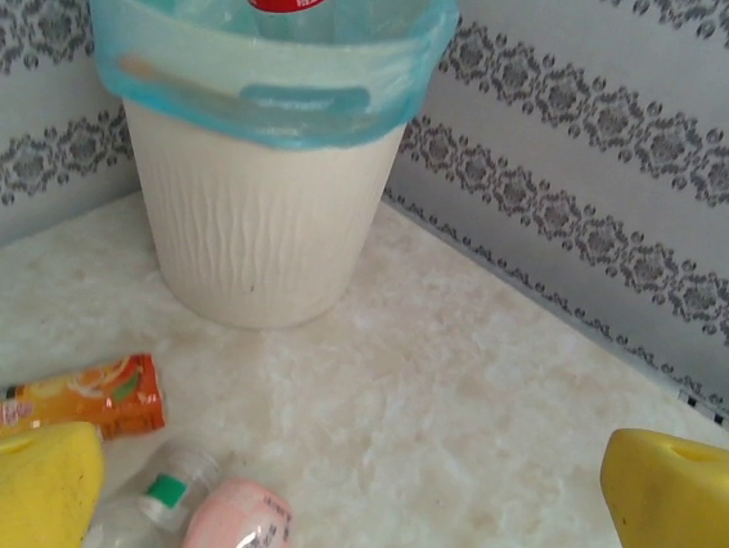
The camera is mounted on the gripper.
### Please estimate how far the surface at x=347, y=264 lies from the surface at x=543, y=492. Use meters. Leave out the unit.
0.27

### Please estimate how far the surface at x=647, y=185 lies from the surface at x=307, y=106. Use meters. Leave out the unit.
0.41

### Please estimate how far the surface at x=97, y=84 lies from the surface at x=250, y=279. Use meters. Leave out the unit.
0.29

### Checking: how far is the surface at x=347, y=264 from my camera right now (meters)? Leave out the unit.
0.51

